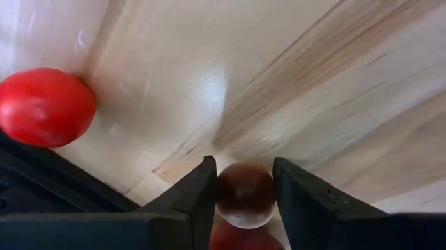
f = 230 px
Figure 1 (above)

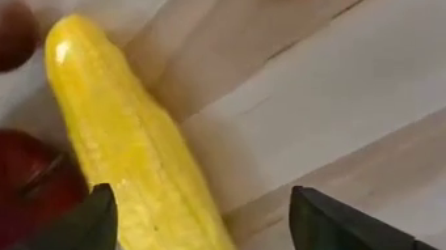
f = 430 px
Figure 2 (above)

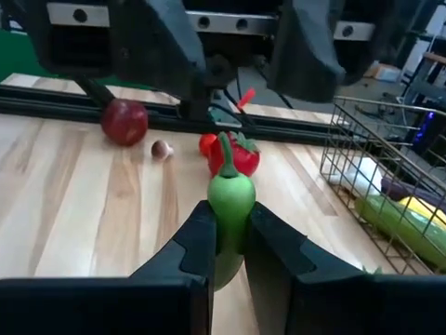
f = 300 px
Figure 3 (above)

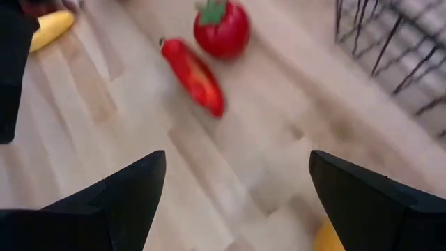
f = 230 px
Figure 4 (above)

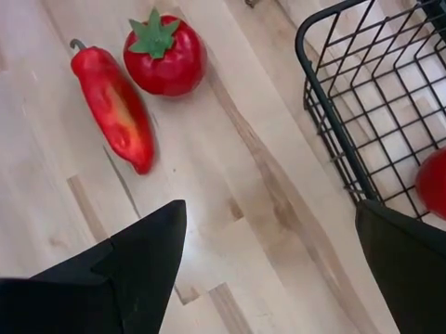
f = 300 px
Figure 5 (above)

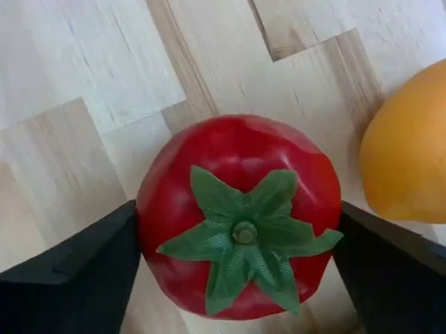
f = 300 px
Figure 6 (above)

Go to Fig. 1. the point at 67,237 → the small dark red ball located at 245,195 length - 6.8 centimeters
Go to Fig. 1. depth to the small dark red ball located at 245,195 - 9.4 centimeters
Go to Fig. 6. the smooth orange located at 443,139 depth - 10.2 centimeters
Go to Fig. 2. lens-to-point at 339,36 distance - 15.0 centimeters
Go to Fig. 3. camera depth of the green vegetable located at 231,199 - 9.1 centimeters
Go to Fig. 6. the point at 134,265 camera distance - 9.0 centimeters
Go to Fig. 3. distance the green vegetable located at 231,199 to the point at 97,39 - 12.0 centimeters
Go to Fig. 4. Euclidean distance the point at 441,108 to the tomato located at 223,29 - 23.5 centimeters
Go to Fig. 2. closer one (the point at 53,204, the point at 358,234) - The point at 358,234
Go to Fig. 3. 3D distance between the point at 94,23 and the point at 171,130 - 38.7 centimeters
